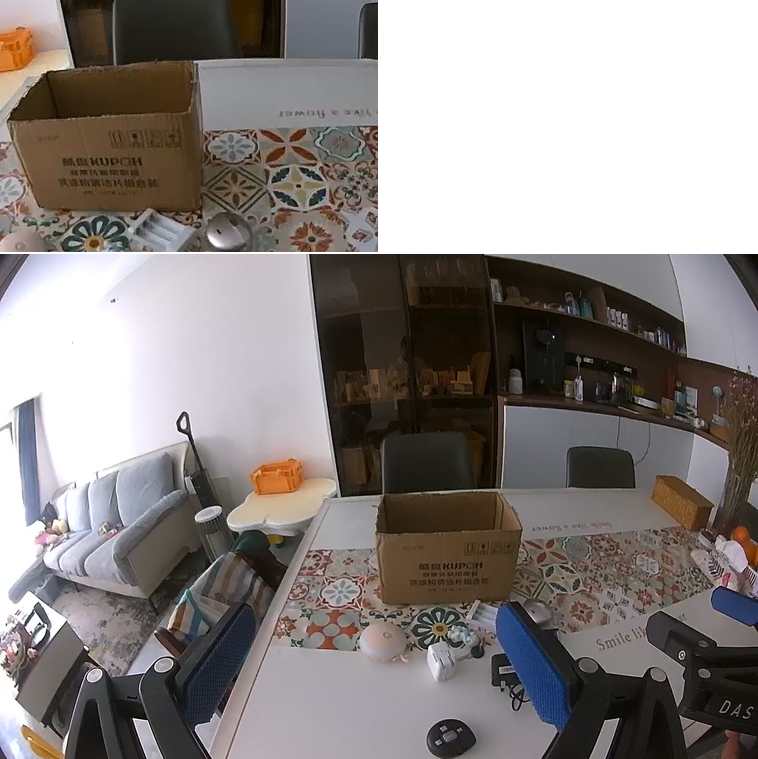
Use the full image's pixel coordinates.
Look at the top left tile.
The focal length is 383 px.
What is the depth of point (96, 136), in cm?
43.0
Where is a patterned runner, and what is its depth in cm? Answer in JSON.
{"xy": [363, 189], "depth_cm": 50.1}
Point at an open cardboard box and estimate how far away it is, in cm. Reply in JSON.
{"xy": [115, 152], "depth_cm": 44.2}
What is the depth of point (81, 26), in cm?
146.8
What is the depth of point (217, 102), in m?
0.725
